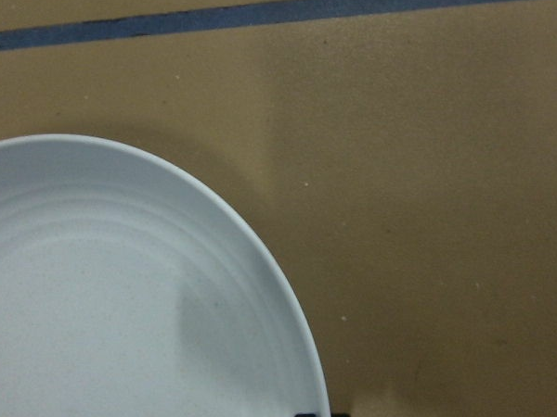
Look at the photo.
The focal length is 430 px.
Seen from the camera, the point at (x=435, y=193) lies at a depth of 16.8 cm.
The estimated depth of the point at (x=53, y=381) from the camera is 19.0 cm.
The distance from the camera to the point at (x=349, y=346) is 16.9 cm.
